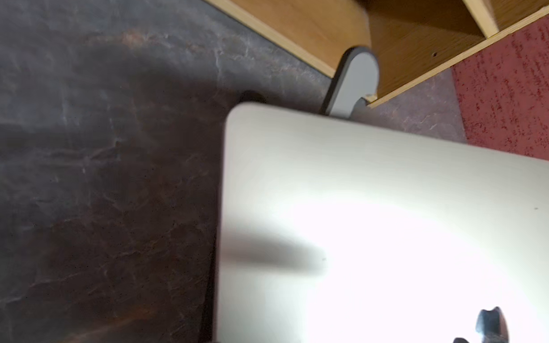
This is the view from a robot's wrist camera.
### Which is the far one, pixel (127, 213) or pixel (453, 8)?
Pixel (453, 8).

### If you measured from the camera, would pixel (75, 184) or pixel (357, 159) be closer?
Pixel (357, 159).

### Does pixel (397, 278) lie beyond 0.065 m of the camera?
Yes.

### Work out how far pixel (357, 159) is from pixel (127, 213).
~0.141 m.

